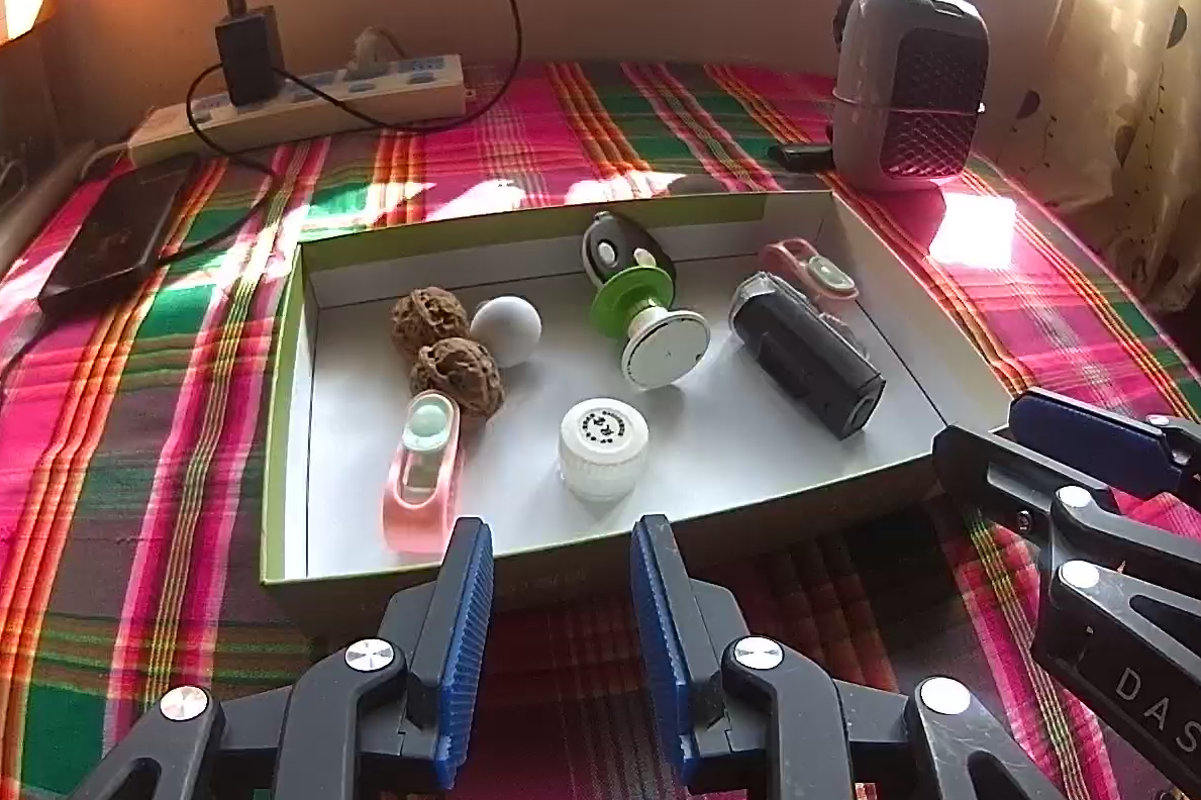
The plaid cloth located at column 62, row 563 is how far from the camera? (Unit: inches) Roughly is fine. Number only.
6

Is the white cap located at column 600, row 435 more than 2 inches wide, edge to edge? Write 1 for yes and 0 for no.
0

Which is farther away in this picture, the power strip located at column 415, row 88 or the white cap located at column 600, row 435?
power strip

